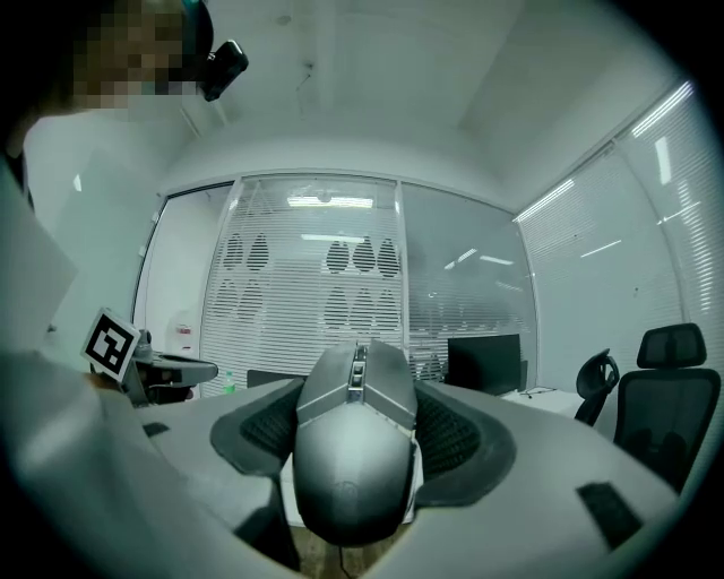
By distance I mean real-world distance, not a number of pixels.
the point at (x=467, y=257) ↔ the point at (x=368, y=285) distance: 75.6 centimetres
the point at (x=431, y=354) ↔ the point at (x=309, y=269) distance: 88.6 centimetres
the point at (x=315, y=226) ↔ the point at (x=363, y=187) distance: 47.6 centimetres
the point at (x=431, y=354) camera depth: 94.3 centimetres
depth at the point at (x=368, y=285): 100.9 centimetres
